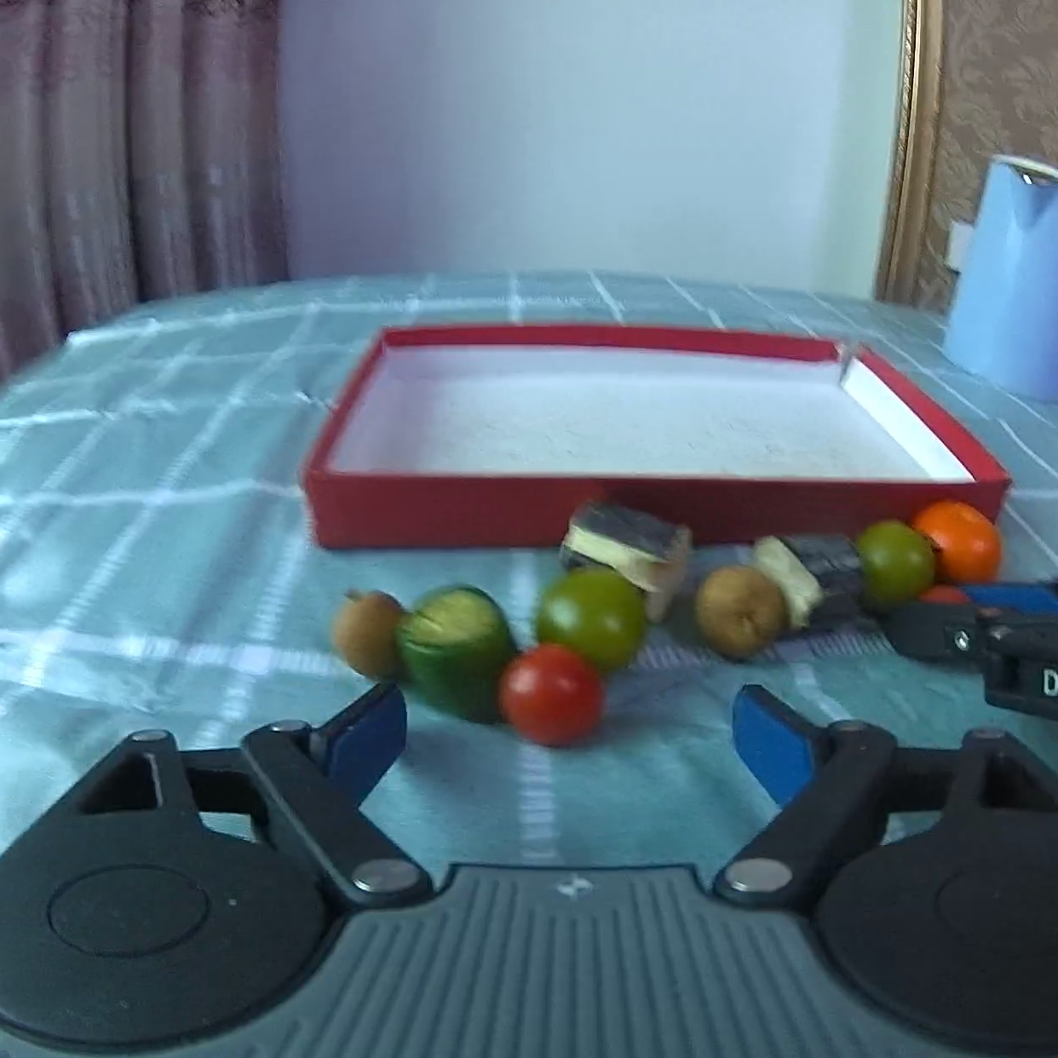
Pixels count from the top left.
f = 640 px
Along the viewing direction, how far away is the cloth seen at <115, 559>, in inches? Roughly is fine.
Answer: It's about 9 in away.
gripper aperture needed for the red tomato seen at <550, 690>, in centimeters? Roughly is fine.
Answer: Best guess: 3 cm.
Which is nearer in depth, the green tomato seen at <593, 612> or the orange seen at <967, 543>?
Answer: The green tomato, by the look of it.
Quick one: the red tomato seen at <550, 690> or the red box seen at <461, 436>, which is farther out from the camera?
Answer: The red box.
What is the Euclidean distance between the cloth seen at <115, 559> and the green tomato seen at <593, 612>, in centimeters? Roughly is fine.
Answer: About 21 cm.
